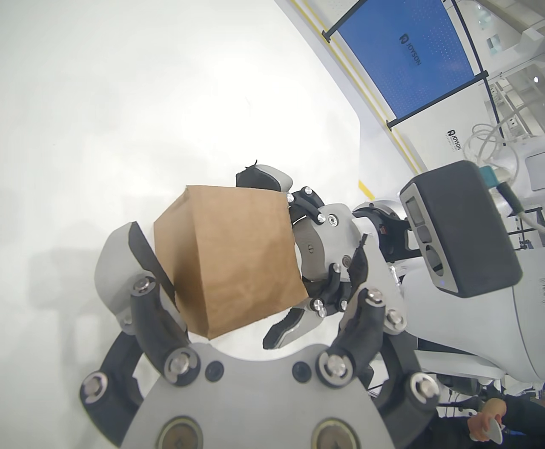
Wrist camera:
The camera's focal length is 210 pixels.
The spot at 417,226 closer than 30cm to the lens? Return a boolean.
True
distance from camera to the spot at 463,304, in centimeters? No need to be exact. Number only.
33
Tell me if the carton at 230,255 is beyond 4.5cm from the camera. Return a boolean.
True
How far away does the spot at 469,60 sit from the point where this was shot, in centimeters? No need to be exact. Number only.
196
